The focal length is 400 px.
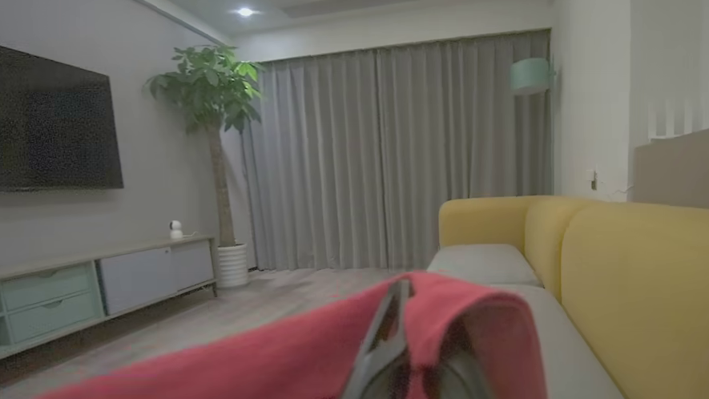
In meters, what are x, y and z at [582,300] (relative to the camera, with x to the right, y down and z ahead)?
(0.701, 0.306, 1.099)

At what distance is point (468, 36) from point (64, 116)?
3036mm

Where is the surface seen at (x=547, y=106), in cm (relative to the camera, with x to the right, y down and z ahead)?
(170.8, -83.7, 343.3)

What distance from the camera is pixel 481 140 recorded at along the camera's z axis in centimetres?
362.1

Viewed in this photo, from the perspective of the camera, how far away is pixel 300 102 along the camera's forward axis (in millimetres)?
4202

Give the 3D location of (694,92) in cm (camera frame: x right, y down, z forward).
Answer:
(136.5, -44.6, 145.7)

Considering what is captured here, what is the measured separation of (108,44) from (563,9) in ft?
10.49

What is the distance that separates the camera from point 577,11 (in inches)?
97.56

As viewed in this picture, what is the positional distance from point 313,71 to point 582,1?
252.5 centimetres

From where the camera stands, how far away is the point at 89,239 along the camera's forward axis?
2.65m

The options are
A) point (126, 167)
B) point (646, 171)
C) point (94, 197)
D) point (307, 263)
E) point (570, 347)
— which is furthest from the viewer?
point (307, 263)

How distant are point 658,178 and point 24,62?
3.09m

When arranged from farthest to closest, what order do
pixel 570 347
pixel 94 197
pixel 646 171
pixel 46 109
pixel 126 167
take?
1. pixel 126 167
2. pixel 94 197
3. pixel 46 109
4. pixel 646 171
5. pixel 570 347

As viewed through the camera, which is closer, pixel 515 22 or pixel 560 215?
pixel 560 215

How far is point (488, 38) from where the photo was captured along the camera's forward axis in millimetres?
3613

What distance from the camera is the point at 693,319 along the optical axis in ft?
1.59

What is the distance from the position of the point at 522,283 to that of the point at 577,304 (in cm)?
38.2

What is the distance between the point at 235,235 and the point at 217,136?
950mm

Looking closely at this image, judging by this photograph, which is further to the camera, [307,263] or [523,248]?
[307,263]

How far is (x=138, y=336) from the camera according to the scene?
7.902 ft

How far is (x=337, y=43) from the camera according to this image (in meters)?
4.05

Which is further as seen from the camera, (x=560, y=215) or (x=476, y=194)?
(x=476, y=194)

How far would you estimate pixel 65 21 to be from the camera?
2778 millimetres
